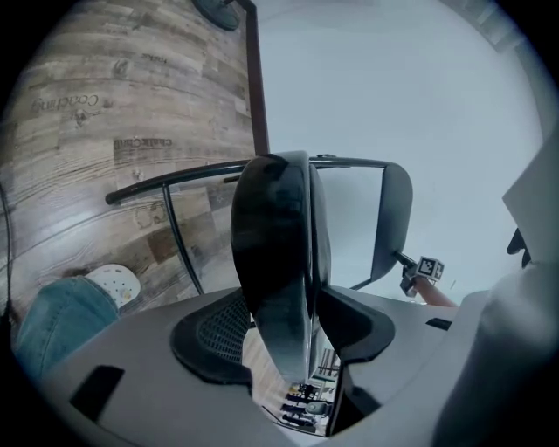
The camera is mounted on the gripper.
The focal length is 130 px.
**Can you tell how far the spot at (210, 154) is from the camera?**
~18.9 in.

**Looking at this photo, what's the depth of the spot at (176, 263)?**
~14.6 in.

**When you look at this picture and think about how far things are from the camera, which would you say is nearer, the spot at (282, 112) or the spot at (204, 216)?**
The spot at (204, 216).

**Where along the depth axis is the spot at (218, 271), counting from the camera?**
~21.5 in.

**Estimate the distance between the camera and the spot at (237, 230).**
~2.6 in.

